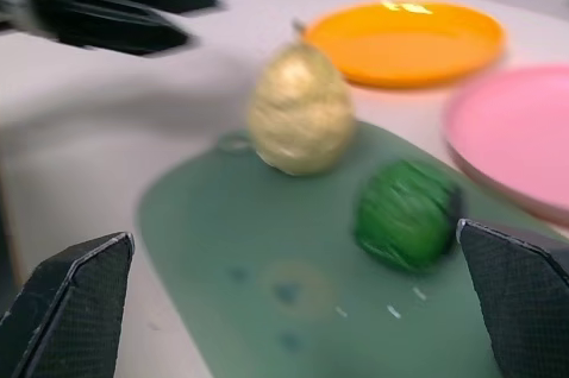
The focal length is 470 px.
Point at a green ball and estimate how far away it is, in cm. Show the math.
Location: (411, 203)
Edge pixels: (394, 267), (421, 162)
Apparent size = √((421 − 394)² + (267 − 162)²) = 108 px
Actual size ≈ 5.5 cm
Depth = focal length × actual size ÷ apparent size = 470 × 5.5 ÷ 108 = 23.9 cm
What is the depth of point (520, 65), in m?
0.439
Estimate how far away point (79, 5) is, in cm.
27.6
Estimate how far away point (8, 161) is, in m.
0.403
